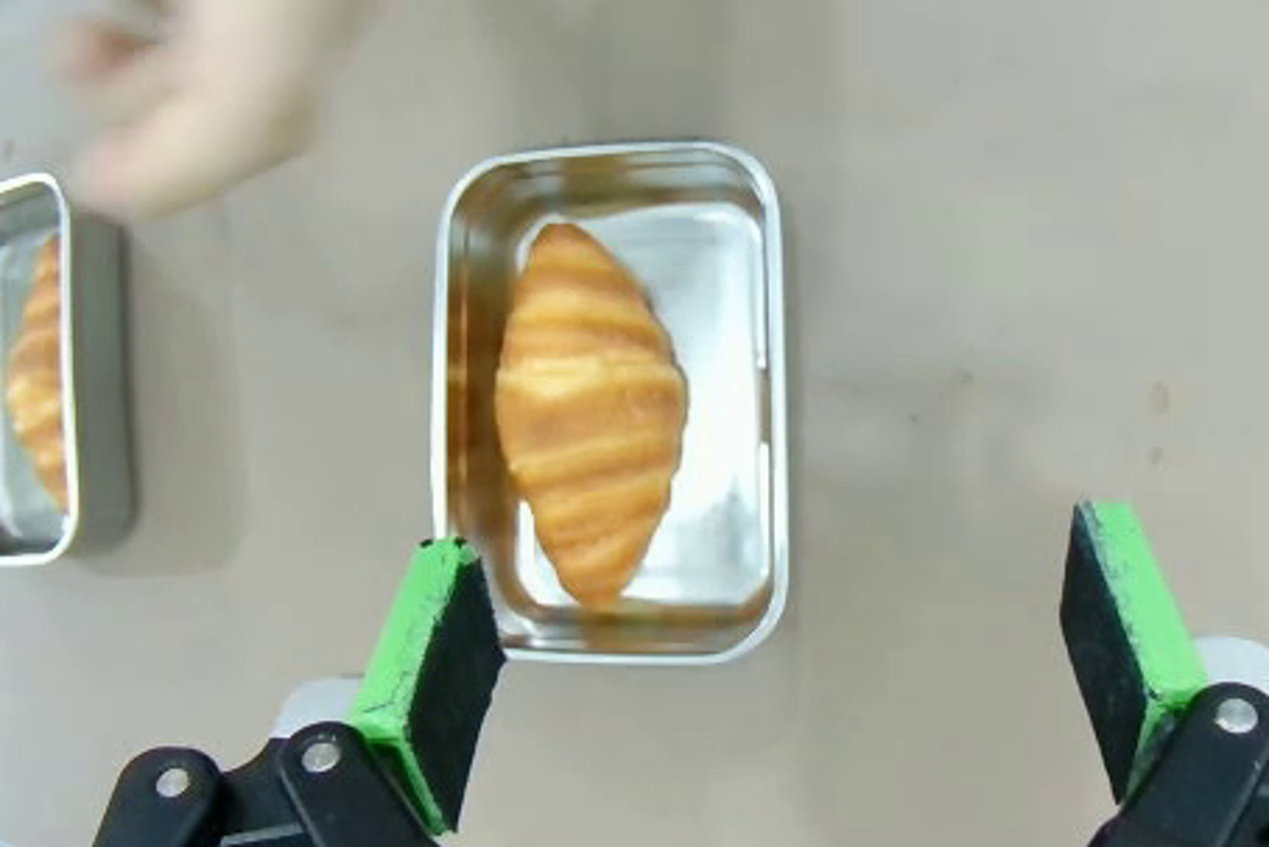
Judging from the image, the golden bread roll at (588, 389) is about 138 millimeters long.
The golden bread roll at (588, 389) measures 68 millimeters across.
